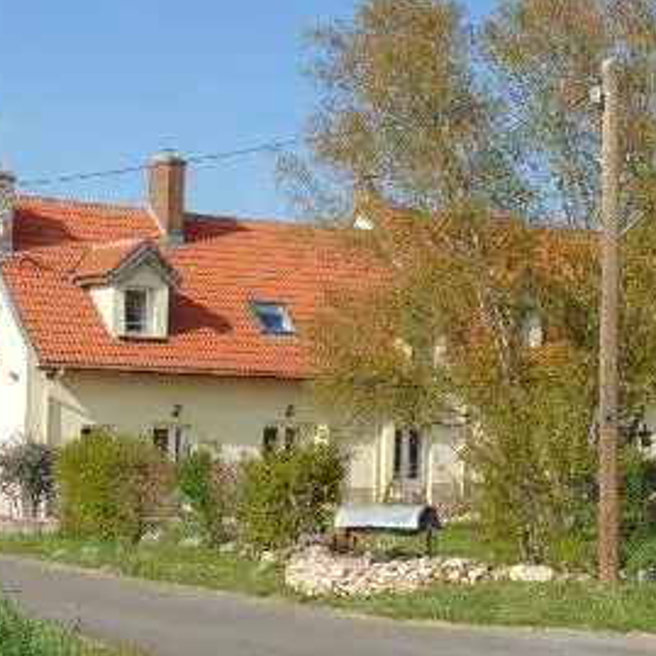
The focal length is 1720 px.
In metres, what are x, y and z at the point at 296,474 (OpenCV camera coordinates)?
(-0.46, 2.11, 24.89)

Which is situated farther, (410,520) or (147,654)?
(410,520)

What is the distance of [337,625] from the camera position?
1760 cm

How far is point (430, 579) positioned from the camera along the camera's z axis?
833 inches

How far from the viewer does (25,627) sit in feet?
34.5

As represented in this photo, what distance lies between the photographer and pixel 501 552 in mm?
22411

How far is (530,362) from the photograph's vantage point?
84.2ft

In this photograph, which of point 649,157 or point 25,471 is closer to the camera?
point 649,157

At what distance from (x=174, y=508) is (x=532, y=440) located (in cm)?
832

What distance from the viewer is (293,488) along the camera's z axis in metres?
24.9

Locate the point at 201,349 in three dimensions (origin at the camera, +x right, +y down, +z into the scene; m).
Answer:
(-2.86, 0.49, 38.86)

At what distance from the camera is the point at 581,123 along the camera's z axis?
85.2 ft

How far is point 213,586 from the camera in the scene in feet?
70.1

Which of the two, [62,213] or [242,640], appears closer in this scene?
[242,640]

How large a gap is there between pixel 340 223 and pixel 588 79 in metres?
4.54

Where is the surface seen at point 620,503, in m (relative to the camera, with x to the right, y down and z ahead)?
(3.78, 2.27, 22.20)

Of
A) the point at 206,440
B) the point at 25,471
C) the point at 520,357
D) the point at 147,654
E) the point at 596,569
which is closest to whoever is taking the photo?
the point at 147,654

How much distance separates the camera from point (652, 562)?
2258cm

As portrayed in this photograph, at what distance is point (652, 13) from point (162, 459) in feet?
35.0

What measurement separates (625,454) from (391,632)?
620 centimetres

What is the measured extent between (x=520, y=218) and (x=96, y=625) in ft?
37.8

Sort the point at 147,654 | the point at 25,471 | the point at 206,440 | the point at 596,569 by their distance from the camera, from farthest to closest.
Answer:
1. the point at 206,440
2. the point at 25,471
3. the point at 596,569
4. the point at 147,654

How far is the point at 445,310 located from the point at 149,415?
13.7 metres
